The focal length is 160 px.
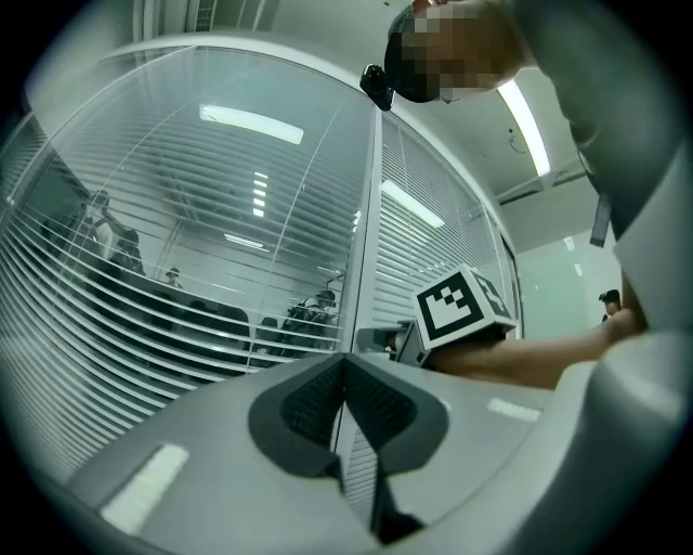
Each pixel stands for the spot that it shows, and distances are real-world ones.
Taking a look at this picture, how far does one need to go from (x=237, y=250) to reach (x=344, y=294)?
8.39 inches

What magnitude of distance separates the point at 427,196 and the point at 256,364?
0.76 m

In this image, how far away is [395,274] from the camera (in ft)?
1.31

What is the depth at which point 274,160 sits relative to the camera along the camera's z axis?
0.32 meters

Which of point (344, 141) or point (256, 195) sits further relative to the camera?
point (344, 141)

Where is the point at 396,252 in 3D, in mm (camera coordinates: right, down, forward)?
(133, -65, 422)

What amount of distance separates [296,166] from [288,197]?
0.11m

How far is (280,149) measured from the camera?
331 millimetres

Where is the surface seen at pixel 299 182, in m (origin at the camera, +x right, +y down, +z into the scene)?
(-0.108, -0.215, 0.336)

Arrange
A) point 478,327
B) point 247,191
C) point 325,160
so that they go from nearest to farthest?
point 478,327 → point 247,191 → point 325,160

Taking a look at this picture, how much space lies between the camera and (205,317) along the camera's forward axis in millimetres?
202

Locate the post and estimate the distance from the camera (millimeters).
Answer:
[368, 239], 354 millimeters

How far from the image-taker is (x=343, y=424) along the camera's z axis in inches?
9.49

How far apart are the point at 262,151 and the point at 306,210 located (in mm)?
195

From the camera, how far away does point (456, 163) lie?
3.249ft

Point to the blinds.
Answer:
(162,324)

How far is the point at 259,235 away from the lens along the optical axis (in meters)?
0.27

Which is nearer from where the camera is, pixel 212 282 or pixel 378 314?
pixel 212 282

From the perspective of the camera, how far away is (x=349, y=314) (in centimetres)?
30.5
